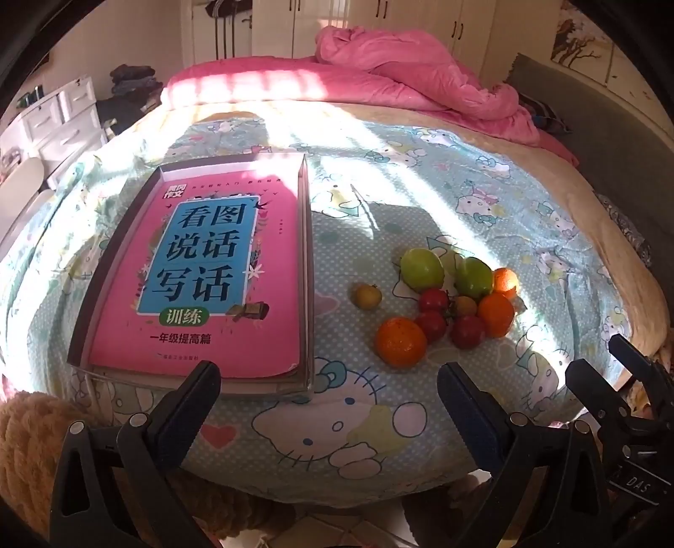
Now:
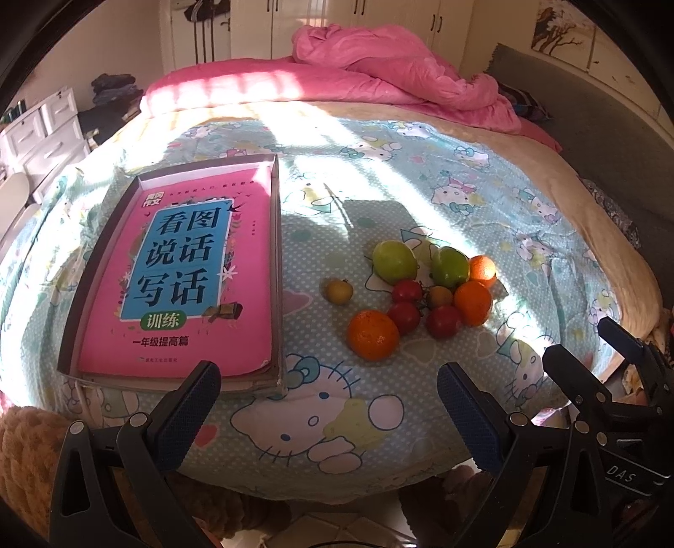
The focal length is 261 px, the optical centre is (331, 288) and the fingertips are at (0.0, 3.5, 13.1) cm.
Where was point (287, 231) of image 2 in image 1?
[315, 232]
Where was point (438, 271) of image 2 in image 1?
[463, 281]
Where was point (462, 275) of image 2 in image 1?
[487, 286]
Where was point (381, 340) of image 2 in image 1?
[410, 348]
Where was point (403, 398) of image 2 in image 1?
[427, 406]
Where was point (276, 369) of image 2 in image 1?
[306, 373]
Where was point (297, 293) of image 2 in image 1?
[325, 296]
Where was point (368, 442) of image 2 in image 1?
[390, 449]
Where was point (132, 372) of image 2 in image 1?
[148, 368]
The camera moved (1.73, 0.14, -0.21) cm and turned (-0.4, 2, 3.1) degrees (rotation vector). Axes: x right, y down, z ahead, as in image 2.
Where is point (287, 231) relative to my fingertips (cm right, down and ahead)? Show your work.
Match in image 1: (315, 232)
Lens distortion: small
Corrected for the turn = (315, 232) rotated by (0.4, -2, -3.1) degrees = (303, 231)
Parallax in x = 303 − 287 = 16 px
Pixels from centre = 303 − 331 = -28 px
Depth = (focal length × move right − pixels from centre × move ahead) / parallax = (261 × 1.73 − (-28) × (-0.21)) / 16 = (451.53 − 5.88) / 16 = 445.65 / 16 = 27.9 cm
Right of the camera ≈ -4.9 cm
Down from the camera ≈ -6.3 cm
From the fingertips = (right, down, depth) − fingertips = (-4.9, -6.3, 27.9) − (0.0, 3.5, 13.1) = (-4.9, -9.8, 14.8) cm
Between the fingers? no
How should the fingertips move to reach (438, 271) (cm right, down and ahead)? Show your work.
Match in image 1: (463, 281)
Lens distortion: too large to triangulate
Estimated depth ≈ 24.6 cm
Right of the camera ≈ 10.7 cm
Down from the camera ≈ -1.7 cm
From the fingertips = (right, down, depth) − fingertips = (10.7, -1.7, 24.6) − (0.0, 3.5, 13.1) = (10.7, -5.2, 11.5) cm
Between the fingers? no
